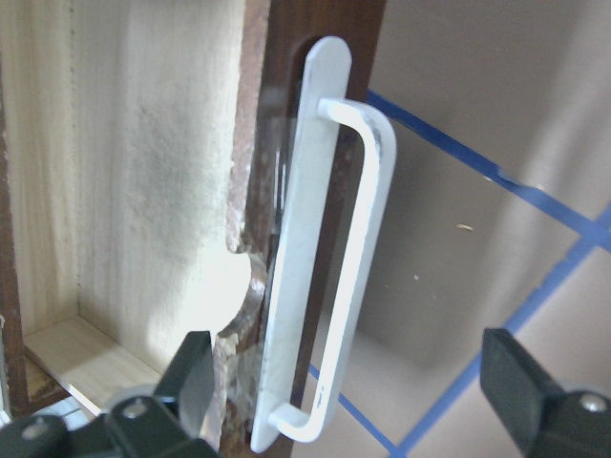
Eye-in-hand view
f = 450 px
**Question:** Am I, at my fingertips, closer than 20 centimeters to the handle @ (323, 107)?
A: No
B: Yes
**Answer:** B

